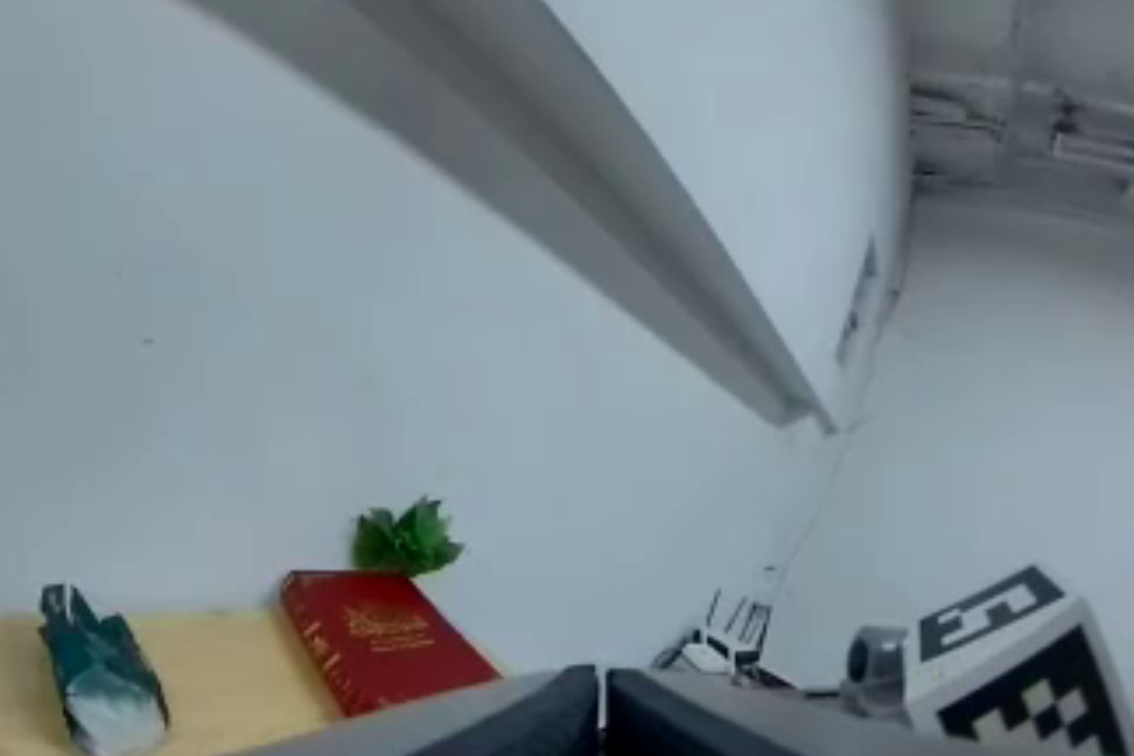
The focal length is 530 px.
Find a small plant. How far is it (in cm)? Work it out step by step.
Location: (411, 544)
Edge pixels: (354, 551), (447, 531)
Apparent size = sqrt((447 - 354)^2 + (551 - 531)^2) = 95 px
Actual size ≈ 13.8 cm
Depth = focal length * actual size / apparent size = 530 * 13.8 / 95 = 77.0 cm
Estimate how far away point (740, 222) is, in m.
0.970
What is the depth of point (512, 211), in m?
0.736
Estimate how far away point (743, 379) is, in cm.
173.6
